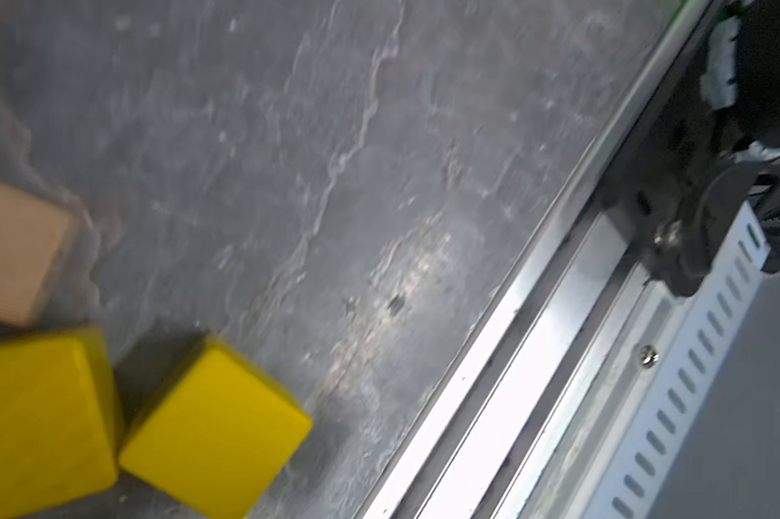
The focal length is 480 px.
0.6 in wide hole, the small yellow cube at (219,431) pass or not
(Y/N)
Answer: N
